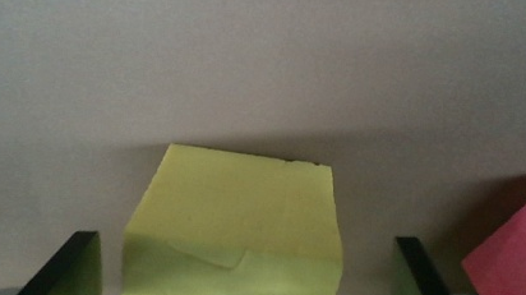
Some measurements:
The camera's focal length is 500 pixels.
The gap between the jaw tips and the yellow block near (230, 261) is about 28 mm.
